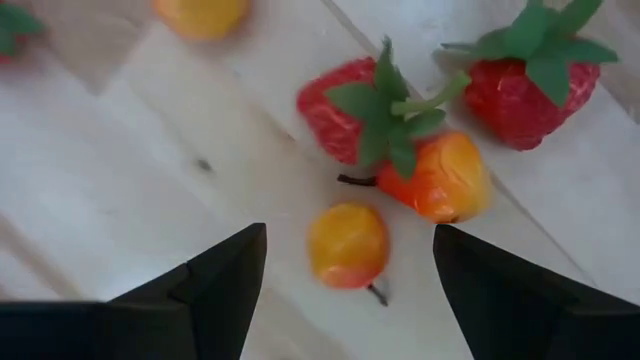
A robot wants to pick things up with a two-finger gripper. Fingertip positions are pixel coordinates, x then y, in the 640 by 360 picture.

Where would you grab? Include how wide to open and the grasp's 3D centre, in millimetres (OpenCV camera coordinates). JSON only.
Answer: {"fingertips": [[284, 228], [416, 242]], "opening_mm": 49, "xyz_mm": [11, 20, 122]}

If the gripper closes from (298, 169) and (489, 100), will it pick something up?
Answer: No

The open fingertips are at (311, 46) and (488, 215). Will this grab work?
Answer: Yes

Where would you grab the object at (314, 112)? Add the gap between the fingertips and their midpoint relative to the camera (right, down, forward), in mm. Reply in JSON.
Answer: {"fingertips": [[293, 59], [485, 216]], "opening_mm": 85, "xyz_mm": [24, -14, 111]}

